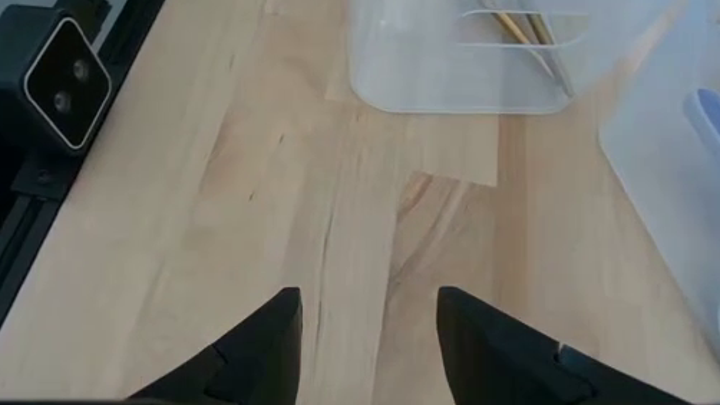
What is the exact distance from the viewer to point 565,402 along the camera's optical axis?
6.0cm

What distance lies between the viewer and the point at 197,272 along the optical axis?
19.7cm

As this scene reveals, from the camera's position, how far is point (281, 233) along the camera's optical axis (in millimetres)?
210

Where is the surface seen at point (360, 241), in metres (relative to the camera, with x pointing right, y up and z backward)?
(0.000, -0.018, -0.213)

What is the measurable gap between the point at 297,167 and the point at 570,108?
0.155 metres

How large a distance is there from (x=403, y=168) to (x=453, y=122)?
0.137 ft

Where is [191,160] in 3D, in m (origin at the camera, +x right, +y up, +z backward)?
(-0.083, 0.021, -0.223)

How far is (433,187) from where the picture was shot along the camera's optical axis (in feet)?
0.759

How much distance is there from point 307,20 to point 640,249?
0.215 meters

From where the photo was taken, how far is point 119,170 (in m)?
0.216

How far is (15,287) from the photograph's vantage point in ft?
0.605

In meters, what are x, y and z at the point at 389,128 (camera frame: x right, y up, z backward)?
(0.015, 0.038, -0.245)

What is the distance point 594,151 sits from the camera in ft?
0.829

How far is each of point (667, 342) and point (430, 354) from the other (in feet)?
0.348

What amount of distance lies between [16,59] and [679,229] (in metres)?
0.303

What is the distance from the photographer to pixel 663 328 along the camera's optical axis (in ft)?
0.687

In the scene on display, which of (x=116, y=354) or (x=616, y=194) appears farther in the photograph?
(x=616, y=194)

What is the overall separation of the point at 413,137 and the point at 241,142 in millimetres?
88

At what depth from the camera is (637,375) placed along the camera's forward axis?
198 mm

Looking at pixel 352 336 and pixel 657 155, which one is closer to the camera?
pixel 352 336

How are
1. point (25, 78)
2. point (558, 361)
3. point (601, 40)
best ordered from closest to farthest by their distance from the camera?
point (558, 361), point (25, 78), point (601, 40)

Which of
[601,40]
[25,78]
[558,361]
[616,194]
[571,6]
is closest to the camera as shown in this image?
[558,361]
